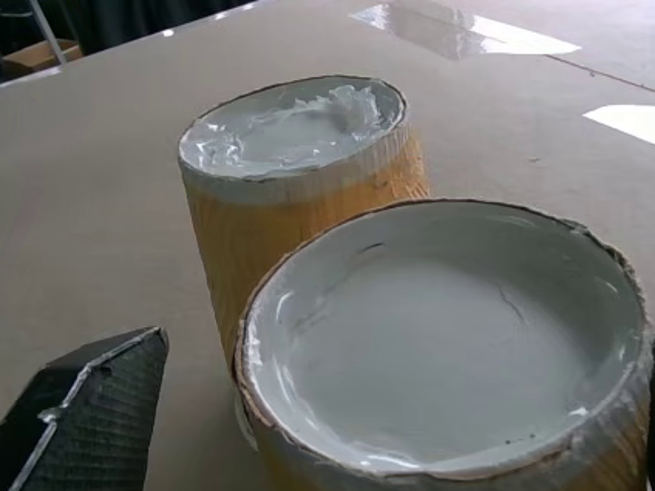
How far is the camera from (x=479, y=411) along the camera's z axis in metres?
0.067

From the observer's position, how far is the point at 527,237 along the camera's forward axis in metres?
0.088

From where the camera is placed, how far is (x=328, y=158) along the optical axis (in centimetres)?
12.8

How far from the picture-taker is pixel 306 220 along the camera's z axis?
0.422ft

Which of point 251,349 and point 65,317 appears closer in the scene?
point 251,349

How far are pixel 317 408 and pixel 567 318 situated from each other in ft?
0.110

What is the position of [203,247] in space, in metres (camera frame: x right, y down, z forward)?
(-0.030, 0.001, 0.148)

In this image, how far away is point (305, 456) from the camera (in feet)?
0.212

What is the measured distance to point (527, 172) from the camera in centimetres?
24.6

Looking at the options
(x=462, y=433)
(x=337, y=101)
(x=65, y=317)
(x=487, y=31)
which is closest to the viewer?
(x=462, y=433)

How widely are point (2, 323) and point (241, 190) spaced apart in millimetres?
154

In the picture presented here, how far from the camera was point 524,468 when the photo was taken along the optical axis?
64 millimetres

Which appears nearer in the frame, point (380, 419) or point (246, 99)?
point (380, 419)

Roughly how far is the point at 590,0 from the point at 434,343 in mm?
408

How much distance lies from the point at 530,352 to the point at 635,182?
7.04 inches

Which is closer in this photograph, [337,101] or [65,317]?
[337,101]

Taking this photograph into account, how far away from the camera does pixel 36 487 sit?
0.060 m

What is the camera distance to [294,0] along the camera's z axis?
1.886 ft

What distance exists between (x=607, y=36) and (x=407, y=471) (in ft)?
1.169

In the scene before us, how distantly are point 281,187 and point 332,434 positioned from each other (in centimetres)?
6.9

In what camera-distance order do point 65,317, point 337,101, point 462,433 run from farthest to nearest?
point 65,317 > point 337,101 > point 462,433

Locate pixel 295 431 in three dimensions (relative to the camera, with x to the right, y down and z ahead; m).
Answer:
(-0.004, 0.021, 0.068)

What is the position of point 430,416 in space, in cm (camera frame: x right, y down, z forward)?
(1.2, 1.9, 6.8)
